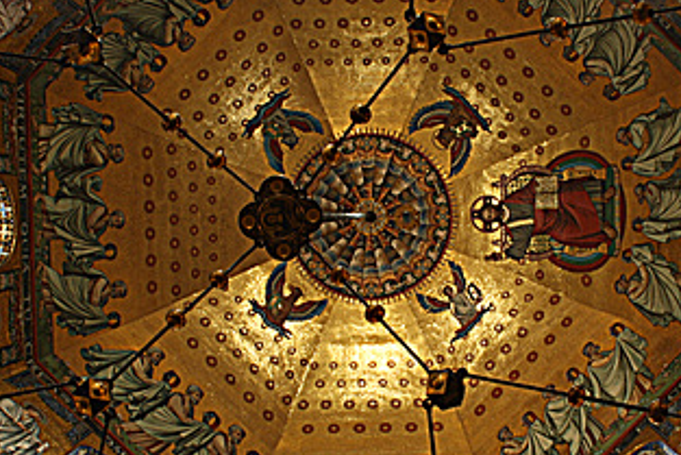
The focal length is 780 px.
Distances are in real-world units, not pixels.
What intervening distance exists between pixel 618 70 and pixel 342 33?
4492mm

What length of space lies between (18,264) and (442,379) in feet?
24.9

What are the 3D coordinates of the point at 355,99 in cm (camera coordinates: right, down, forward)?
(28, -223, 1373)

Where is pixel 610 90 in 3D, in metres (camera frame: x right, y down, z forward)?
(4.26, -2.15, 12.20)

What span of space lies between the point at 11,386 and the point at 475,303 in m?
7.63

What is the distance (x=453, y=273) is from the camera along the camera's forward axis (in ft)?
45.4

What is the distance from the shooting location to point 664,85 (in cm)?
1165

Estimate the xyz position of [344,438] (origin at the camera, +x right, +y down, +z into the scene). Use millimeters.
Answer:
(85, 3719, 13583)

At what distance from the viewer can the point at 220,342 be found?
1375cm

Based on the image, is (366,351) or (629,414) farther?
(366,351)

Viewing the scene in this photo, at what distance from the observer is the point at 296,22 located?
1306 centimetres

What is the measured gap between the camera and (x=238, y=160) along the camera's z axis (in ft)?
45.1

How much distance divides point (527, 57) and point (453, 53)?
4.07 feet

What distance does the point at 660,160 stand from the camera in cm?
1174

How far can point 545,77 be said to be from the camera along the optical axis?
12699 mm

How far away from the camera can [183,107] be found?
43.5ft

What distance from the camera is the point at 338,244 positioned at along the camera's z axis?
14459 millimetres

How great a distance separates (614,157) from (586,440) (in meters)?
4.57

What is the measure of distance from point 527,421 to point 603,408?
53.6 inches
